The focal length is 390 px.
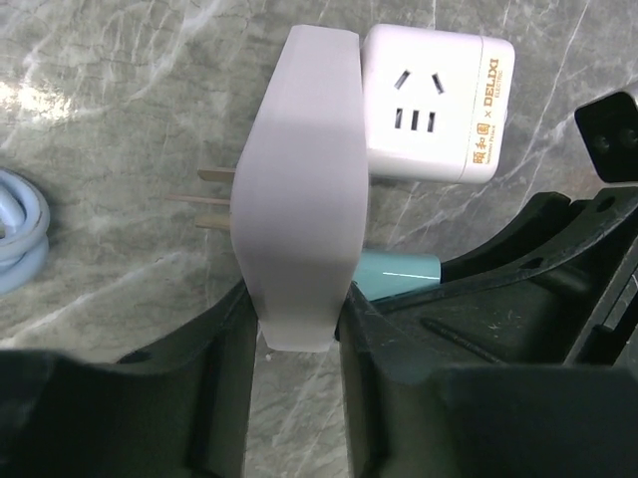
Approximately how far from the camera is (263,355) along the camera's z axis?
0.711 feet

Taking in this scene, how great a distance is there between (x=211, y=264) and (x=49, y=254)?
0.220 feet

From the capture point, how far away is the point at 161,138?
0.169 meters

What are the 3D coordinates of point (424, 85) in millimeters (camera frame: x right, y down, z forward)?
(40, -59, 147)

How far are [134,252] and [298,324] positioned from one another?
0.085 m

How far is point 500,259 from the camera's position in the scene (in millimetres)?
185

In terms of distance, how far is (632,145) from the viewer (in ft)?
0.570

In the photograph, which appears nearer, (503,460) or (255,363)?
(503,460)

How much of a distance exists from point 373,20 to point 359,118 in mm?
128

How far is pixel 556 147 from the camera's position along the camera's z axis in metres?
0.312

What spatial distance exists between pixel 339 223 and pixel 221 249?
112mm

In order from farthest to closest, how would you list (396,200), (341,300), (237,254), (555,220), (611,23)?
(611,23) > (396,200) > (555,220) > (341,300) > (237,254)

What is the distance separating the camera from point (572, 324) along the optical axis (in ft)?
0.455

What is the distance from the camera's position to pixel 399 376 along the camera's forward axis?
0.061 meters

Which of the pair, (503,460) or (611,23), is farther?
(611,23)

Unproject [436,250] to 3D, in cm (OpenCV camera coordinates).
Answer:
(8.1, 0.6, 26.7)

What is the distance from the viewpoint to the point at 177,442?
0.205 feet

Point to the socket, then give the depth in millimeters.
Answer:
(298,179), 94 millimeters
